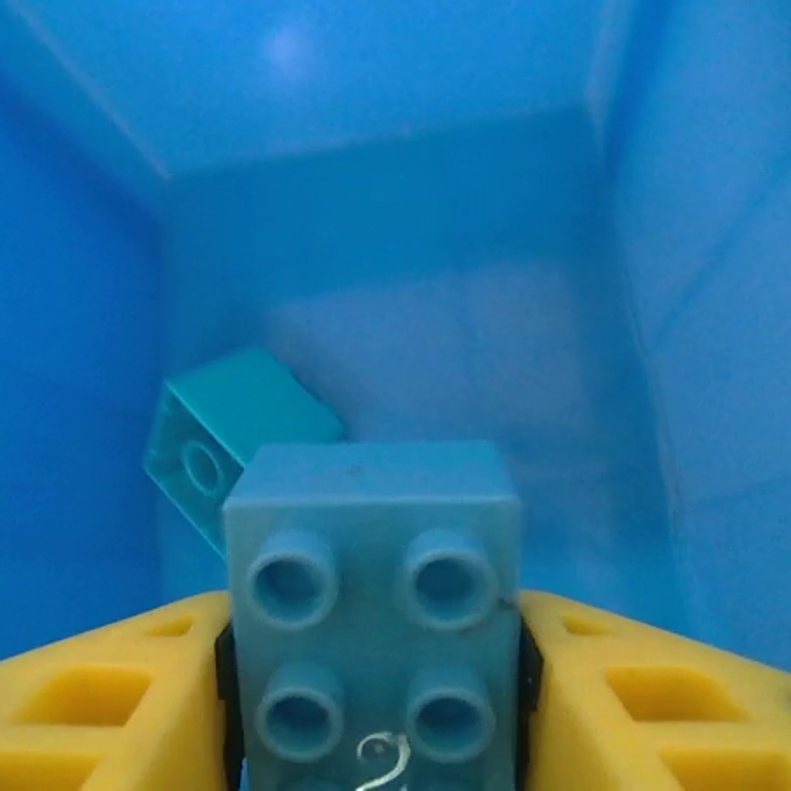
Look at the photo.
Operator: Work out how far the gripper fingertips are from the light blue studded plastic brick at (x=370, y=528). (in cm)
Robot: 2.9 centimeters
